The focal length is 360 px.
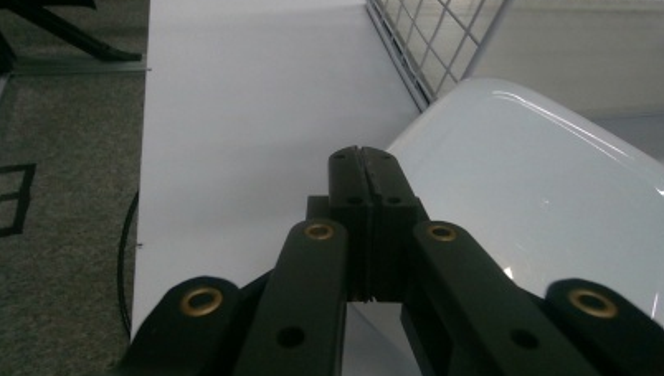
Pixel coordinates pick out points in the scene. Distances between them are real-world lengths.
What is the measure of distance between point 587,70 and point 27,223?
110.2 centimetres

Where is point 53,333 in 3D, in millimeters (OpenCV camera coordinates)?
(-566, 297, 730)

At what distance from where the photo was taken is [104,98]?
1.11m

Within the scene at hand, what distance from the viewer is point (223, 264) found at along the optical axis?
0.531 feet

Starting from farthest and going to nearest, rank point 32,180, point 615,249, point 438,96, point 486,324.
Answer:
point 32,180 > point 438,96 > point 615,249 > point 486,324

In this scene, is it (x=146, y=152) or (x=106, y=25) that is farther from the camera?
(x=106, y=25)

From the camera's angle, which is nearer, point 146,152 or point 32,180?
point 146,152

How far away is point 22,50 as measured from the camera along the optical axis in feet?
3.80

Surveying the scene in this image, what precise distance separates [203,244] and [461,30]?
0.26m

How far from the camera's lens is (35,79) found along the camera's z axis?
43.30 inches

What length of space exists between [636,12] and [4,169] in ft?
4.23

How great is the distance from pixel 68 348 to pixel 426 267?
0.90 m

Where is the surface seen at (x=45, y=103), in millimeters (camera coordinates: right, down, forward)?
(-847, -252, 1059)

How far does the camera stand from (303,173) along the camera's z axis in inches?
7.78

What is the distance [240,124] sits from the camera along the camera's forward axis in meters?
0.21

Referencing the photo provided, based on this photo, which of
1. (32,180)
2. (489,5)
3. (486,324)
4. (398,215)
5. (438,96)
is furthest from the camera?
(32,180)

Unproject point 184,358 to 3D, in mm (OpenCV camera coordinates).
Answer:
(-20, 23, 49)

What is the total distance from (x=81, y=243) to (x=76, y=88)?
0.56 metres

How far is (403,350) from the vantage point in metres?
0.15

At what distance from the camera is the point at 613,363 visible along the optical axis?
49mm

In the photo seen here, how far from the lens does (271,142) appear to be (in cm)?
20.6

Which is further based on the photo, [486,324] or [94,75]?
[94,75]

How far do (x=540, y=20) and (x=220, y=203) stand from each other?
324mm
